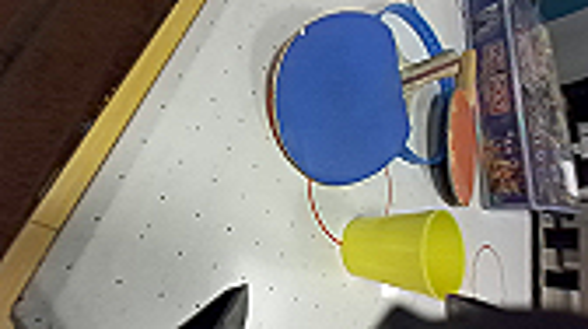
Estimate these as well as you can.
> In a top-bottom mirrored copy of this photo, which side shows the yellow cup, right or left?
right
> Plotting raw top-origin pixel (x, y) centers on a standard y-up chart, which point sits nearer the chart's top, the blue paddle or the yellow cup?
the yellow cup
